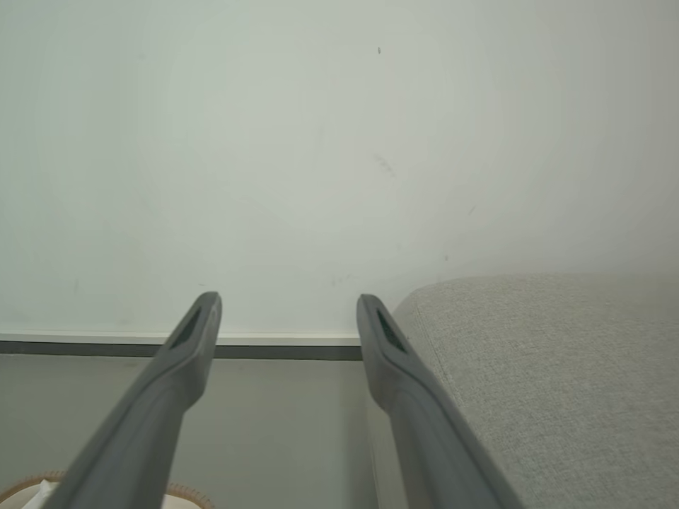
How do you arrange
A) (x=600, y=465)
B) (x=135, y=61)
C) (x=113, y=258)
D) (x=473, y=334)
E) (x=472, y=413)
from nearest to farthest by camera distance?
(x=600, y=465)
(x=472, y=413)
(x=473, y=334)
(x=135, y=61)
(x=113, y=258)

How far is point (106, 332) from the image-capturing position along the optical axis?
713mm

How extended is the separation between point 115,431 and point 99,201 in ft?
2.249

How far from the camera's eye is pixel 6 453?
502 millimetres

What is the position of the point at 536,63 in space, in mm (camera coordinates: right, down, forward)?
(285, -277, 551)

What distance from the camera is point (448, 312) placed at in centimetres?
37.6

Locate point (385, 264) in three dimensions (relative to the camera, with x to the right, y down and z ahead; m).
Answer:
(0.085, 0.020, 0.680)

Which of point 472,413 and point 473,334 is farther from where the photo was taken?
point 473,334

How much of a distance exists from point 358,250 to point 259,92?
31.6cm

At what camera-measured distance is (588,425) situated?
0.234 meters

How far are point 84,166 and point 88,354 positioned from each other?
1.480 feet

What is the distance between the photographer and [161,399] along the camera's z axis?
0.225 ft

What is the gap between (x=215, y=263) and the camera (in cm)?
65.9

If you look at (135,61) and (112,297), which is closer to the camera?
(135,61)

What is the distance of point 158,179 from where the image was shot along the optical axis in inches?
23.12

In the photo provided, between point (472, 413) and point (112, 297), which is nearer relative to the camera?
point (472, 413)

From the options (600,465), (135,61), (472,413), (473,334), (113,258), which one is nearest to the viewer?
(600,465)

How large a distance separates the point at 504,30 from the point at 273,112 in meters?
0.350

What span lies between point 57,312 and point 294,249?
1.852 feet

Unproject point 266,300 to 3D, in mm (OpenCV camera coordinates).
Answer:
(-152, 95, 700)

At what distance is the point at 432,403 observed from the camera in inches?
2.92

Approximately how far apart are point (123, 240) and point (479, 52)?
679 mm

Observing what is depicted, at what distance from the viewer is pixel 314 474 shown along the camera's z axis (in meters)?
0.528
